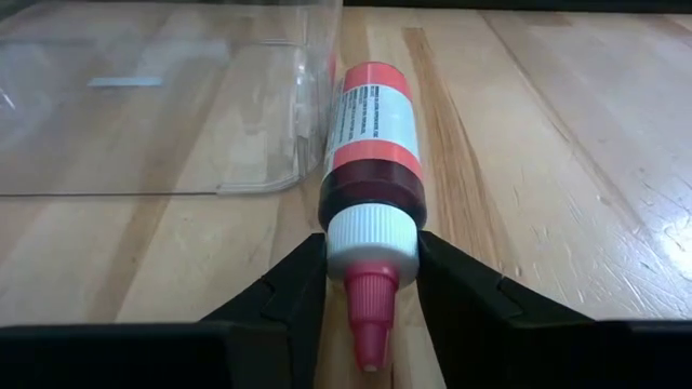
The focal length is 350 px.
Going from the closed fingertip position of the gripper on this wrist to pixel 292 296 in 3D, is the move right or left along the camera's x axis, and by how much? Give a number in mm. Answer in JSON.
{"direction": "left", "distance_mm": 20}

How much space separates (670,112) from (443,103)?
126 millimetres

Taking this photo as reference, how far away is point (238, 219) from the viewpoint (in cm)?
13.2

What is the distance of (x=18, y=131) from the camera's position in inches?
6.45

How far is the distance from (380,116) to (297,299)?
7.6 centimetres

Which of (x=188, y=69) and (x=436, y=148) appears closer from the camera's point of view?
(x=436, y=148)

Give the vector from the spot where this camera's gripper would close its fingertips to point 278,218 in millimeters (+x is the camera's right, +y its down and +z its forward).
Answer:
(-35, -9, 24)

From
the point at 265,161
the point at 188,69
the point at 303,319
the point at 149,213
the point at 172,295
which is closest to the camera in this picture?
the point at 303,319

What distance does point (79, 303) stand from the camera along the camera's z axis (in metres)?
0.108

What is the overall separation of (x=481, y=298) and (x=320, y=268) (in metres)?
0.037

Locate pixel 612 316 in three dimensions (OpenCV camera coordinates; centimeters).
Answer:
(8.5, 3.9, 11.0)

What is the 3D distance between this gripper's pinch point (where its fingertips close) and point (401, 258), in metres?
0.020

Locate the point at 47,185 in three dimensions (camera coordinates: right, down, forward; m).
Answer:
(-0.120, -0.003, 0.140)

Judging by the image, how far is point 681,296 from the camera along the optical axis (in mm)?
115

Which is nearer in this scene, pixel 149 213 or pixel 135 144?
pixel 149 213

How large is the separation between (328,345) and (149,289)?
2.36 inches

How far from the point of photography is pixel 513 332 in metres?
0.057

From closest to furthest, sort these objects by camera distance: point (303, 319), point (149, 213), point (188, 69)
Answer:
point (303, 319), point (149, 213), point (188, 69)

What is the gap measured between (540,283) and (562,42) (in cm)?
21.7

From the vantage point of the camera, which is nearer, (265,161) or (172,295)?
(172,295)

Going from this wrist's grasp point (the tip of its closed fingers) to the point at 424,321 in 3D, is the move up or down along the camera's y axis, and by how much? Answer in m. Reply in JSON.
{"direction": "down", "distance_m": 0.020}

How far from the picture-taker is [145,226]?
12.9cm

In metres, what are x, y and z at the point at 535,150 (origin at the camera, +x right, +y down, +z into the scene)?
(0.091, -0.020, 0.166)

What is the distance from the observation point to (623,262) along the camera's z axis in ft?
0.405

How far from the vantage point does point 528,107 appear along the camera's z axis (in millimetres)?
192

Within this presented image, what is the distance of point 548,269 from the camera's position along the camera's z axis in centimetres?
12.1
